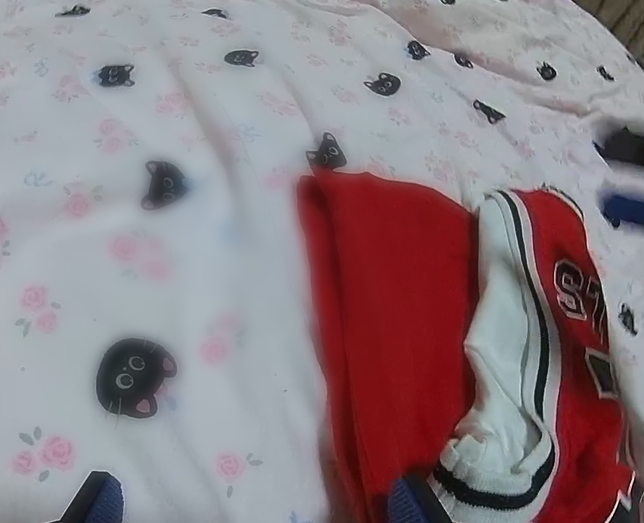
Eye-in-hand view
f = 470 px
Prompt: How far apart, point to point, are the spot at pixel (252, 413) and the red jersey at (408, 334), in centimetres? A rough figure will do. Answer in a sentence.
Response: The red jersey at (408, 334) lies at a distance from the spot at pixel (252, 413) of about 7 centimetres.

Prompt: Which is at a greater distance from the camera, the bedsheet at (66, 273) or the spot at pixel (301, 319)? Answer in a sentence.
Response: Between the bedsheet at (66, 273) and the spot at pixel (301, 319), the object deeper in the scene is the spot at pixel (301, 319).

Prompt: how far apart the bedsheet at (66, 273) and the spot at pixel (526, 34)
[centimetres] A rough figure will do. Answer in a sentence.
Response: The straight-line distance between the bedsheet at (66, 273) and the spot at pixel (526, 34) is 65 centimetres.

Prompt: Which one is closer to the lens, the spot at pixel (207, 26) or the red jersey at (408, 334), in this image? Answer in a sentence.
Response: In the depth comparison of the spot at pixel (207, 26) and the red jersey at (408, 334), the closer one is the red jersey at (408, 334).

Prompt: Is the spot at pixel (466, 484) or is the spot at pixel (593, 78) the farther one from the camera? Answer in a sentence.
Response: Comparing the spot at pixel (593, 78) and the spot at pixel (466, 484), the more distant object is the spot at pixel (593, 78).

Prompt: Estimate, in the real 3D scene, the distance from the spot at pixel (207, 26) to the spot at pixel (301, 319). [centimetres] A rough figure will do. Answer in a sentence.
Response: The vector from the spot at pixel (207, 26) to the spot at pixel (301, 319) has a length of 32 centimetres.

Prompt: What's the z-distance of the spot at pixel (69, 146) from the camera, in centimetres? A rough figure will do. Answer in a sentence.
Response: The distance from the camera to the spot at pixel (69, 146) is 21 centimetres.

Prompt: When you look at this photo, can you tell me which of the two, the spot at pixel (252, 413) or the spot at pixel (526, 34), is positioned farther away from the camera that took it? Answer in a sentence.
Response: Of the spot at pixel (252, 413) and the spot at pixel (526, 34), the camera is farther from the spot at pixel (526, 34).

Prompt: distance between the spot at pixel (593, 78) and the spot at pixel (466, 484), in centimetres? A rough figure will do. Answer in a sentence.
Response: Going straight from the spot at pixel (593, 78) to the spot at pixel (466, 484) covers 69 centimetres.

